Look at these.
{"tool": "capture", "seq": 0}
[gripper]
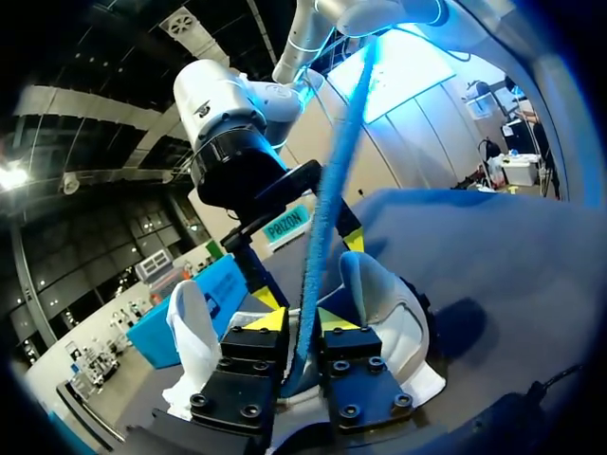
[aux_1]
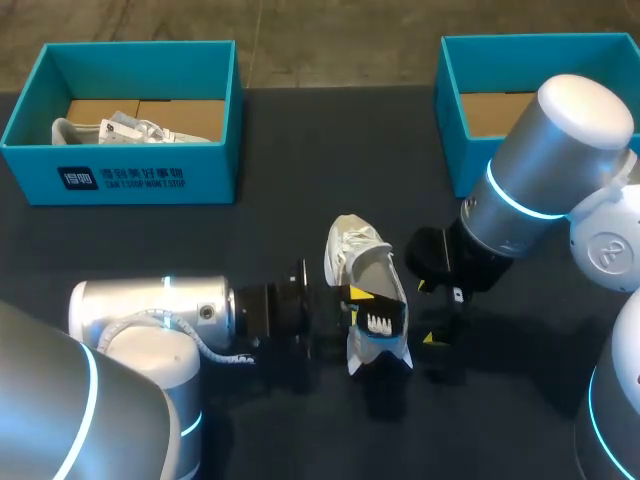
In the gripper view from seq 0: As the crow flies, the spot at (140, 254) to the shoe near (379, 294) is 26.6 ft.
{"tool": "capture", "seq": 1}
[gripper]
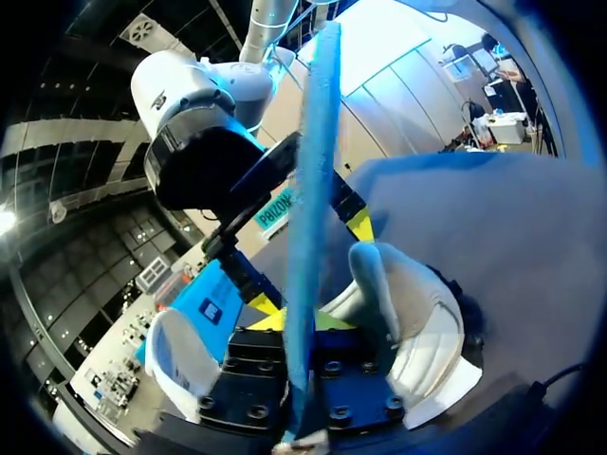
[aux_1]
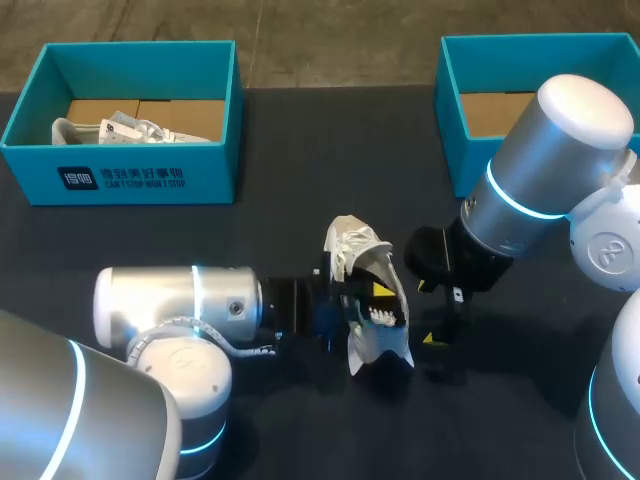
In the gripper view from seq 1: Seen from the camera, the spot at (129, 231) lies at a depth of 17.1 ft.
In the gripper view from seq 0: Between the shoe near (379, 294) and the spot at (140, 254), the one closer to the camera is the shoe near (379, 294).
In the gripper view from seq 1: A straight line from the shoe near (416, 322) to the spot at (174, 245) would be 24.6 ft long.
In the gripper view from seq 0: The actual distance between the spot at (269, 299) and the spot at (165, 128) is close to 20.5 ft.
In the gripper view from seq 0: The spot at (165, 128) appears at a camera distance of 13.5 ft.
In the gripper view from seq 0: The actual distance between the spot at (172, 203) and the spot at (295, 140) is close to 22.7 ft.
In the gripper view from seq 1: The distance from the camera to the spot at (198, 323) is 1.1 ft.
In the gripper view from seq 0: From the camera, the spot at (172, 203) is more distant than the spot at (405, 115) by 16.4 ft.
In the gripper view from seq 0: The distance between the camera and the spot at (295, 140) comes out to 6.6 ft.
